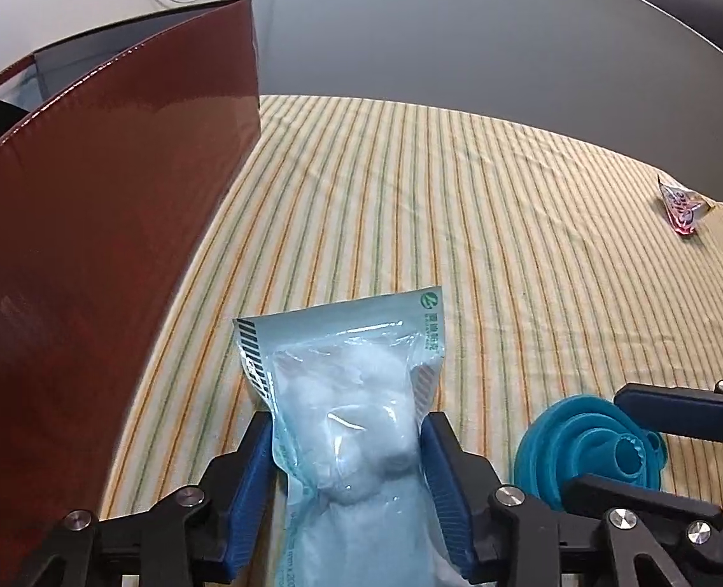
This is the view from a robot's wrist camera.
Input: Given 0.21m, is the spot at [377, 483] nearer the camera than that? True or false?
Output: true
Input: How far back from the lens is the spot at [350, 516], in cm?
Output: It's roughly 9.1cm from the lens.
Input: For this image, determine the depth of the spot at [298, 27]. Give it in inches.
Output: It's 19.8in away.
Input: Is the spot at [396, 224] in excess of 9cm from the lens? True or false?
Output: true
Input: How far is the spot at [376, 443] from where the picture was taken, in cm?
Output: That's 10.0cm.
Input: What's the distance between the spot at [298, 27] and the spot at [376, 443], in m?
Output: Approximately 0.614m.
